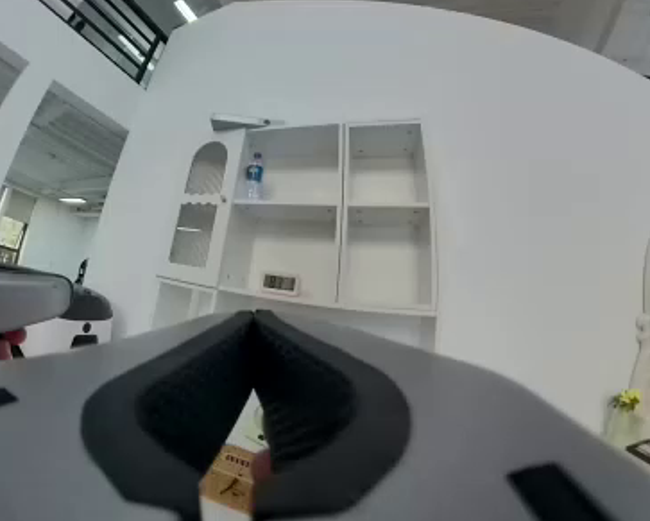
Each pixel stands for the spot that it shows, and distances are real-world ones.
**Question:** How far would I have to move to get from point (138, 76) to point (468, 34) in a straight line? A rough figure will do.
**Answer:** about 276 cm

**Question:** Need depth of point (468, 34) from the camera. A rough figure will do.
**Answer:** about 116 cm

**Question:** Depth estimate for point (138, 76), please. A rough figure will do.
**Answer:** about 175 cm

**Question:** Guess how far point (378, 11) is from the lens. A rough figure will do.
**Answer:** about 131 cm

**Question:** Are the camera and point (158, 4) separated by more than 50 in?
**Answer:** yes

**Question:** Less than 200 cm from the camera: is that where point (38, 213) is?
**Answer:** no

